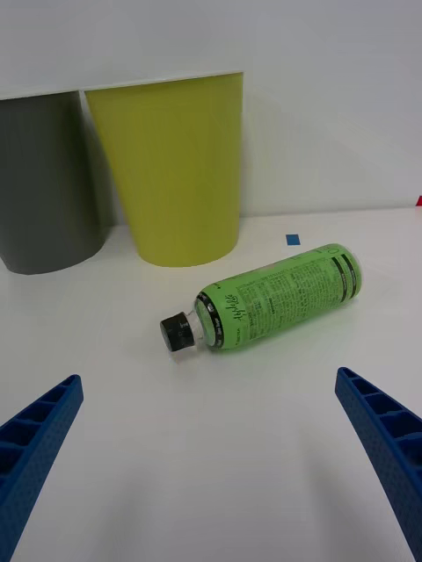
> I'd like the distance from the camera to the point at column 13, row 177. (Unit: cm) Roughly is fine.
I'd say 42 cm.
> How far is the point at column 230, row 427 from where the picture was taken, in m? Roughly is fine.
Estimated at 0.26 m.
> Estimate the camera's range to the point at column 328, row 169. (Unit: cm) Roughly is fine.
57 cm.
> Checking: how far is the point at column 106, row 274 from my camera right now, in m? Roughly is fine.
It's 0.48 m away.
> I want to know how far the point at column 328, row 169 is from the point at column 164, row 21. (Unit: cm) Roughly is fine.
The distance is about 33 cm.
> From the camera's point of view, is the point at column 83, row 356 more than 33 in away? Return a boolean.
False
